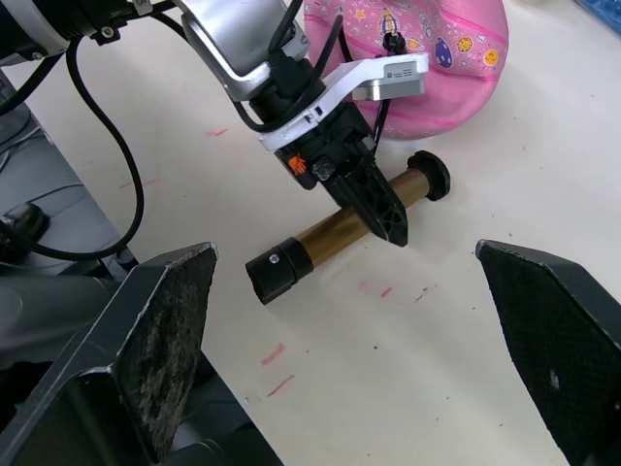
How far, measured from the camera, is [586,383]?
0.207ft

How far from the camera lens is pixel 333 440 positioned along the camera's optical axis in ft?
0.825

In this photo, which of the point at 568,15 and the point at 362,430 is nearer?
the point at 362,430

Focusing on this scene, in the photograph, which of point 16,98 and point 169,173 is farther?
point 169,173

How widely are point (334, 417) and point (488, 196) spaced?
0.236m

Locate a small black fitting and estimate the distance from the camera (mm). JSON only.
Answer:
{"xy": [390, 41], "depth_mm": 334}

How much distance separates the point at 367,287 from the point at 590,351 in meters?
0.243

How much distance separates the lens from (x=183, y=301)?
78 mm

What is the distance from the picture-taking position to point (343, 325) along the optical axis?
0.289 m

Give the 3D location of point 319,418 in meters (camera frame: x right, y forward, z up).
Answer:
(0.006, 0.258, -0.129)

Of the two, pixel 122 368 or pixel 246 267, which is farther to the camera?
pixel 246 267

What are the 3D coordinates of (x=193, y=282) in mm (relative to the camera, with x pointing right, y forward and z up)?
(-26, 85, -11)

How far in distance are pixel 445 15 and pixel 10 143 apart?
1.419 meters

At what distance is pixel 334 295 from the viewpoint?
301 millimetres

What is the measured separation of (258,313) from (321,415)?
86mm

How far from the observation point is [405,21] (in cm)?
33.3

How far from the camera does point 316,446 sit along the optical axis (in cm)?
25.0

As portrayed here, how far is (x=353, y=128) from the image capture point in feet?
0.819
